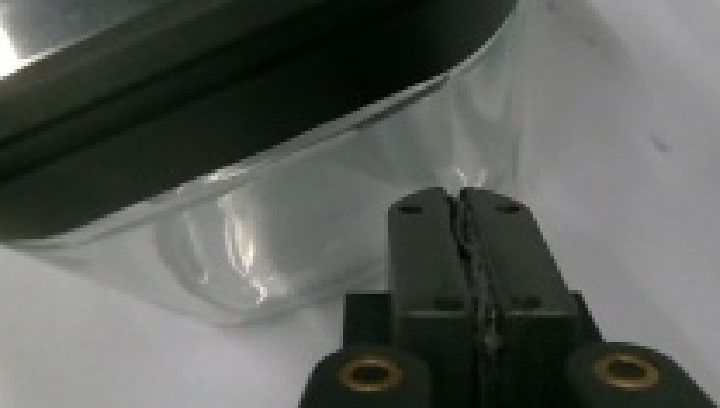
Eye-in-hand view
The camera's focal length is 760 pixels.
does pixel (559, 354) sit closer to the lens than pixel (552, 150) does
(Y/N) Y.
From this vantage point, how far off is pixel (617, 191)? 13.7 centimeters.
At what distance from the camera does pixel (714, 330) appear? 12.7 centimeters.
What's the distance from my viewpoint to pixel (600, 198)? 13.8 centimeters.
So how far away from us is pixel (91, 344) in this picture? 15.0 centimeters.
